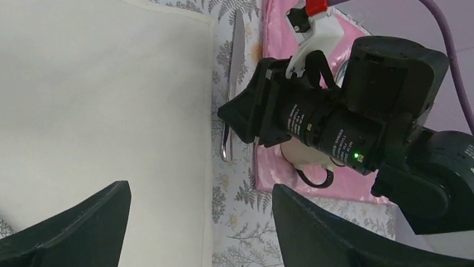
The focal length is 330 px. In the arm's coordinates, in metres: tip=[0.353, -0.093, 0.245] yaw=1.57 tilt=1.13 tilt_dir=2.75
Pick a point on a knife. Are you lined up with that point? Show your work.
Knife: pixel (237, 48)
Spot straight below the gripper: (62, 188)
Offset right in the image: about 0.227 m
Offset up in the image: about 0.202 m
Image right, in the arm's axes = (cos(yaw), sin(yaw)) = (cos(1.57), sin(1.57)) = (0.001, 1.000)
Image up, in the arm's axes = (-sin(yaw), cos(yaw)) = (-1.000, 0.001)
Move = offset right * image right + offset up * image up = 0.227 * (0.001, 1.000) + 0.202 * (-1.000, 0.001) = (-0.202, 0.227) m
New position = tip + move = (0.353, -0.093) + (-0.202, 0.227) = (0.151, 0.134) m
Length of the move = sqrt((-0.202)^2 + 0.227^2) = 0.304 m
Lined up (within 0.02 m)? 0.304 >= 0.02, so no
